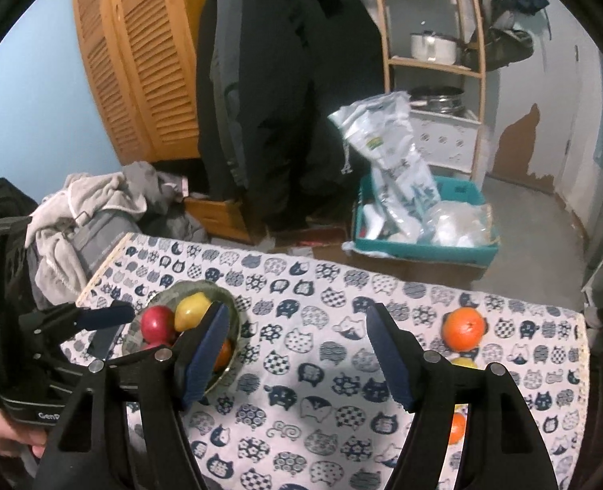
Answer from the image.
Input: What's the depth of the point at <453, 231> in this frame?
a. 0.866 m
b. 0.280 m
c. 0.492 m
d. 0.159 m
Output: c
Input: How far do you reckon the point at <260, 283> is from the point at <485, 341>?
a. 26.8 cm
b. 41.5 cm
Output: b
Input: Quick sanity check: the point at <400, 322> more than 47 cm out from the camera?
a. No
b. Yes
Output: a
